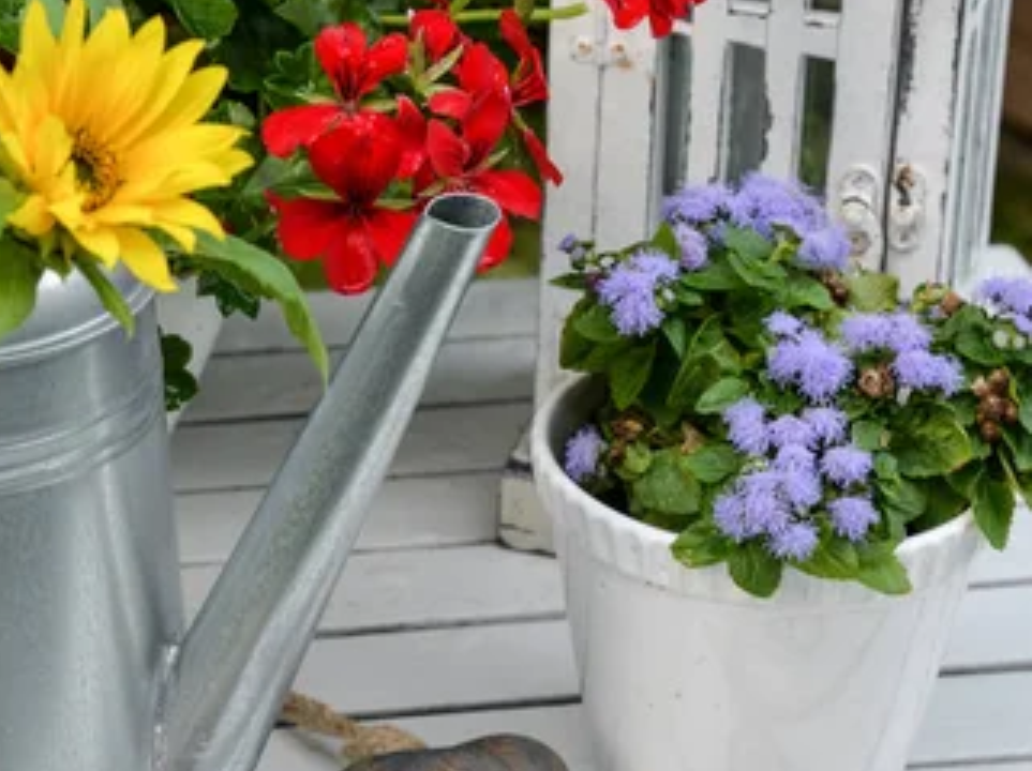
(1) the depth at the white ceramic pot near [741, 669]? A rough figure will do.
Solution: 4 ft
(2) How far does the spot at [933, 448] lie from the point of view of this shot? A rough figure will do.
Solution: 4 ft
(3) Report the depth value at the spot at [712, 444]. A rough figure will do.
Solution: 4 ft
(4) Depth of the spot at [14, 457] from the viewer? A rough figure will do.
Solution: 4 ft
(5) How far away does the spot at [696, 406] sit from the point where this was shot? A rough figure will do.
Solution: 4 ft
